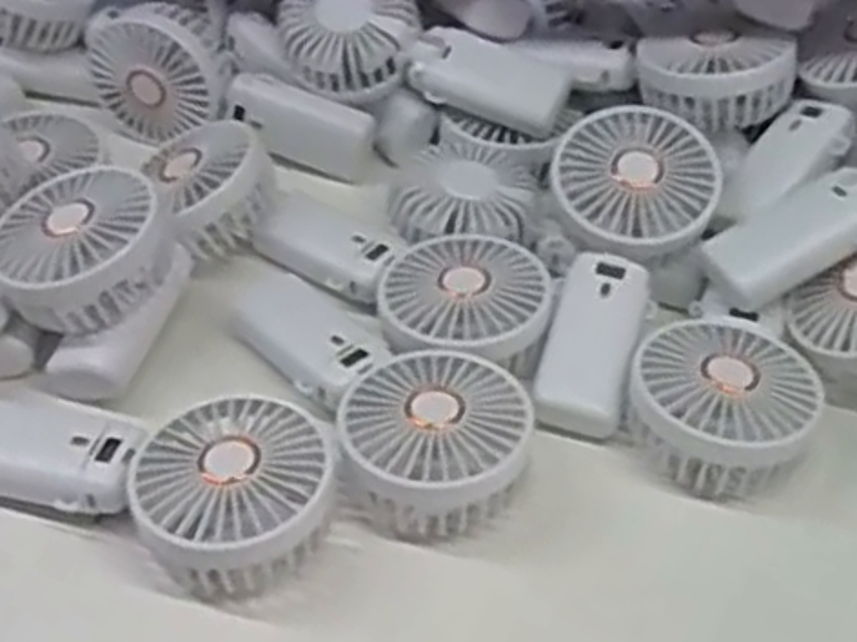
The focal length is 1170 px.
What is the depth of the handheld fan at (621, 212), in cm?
60.6
